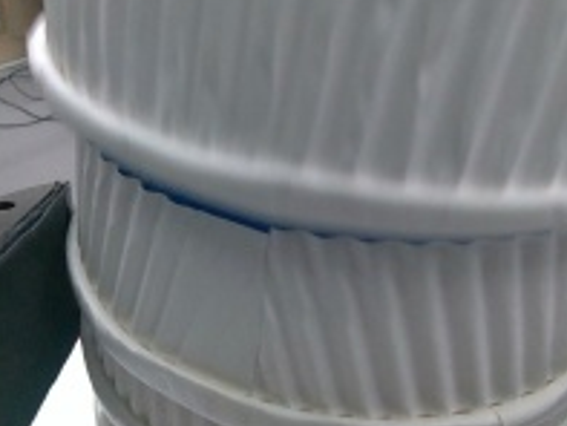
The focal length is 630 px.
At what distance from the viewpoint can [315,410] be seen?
5.4 centimetres

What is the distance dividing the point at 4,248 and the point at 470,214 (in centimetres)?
5.4

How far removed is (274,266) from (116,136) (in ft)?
0.065

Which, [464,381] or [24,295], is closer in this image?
[464,381]

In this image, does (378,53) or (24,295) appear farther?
(24,295)

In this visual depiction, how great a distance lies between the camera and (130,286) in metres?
0.058

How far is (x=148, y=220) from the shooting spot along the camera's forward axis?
62 mm

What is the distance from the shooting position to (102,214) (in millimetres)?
60

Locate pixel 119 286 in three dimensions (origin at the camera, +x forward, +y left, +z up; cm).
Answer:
(6.0, 1.6, -0.7)

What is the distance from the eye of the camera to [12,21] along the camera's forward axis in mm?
2588

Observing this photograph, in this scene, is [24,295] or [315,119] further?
[24,295]

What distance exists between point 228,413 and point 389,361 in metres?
0.015

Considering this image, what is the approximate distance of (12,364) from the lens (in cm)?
7.6

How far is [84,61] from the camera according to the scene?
0.204 ft

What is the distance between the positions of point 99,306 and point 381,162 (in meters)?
0.032

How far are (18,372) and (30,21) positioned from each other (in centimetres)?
290.6

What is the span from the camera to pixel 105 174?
0.067 m

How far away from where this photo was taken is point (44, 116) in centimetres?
224.5

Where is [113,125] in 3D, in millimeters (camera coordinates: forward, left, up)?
(61, 17, 9)

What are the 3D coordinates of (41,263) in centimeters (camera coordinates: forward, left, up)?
(8.3, 3.2, -0.7)

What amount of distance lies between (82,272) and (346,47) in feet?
0.126
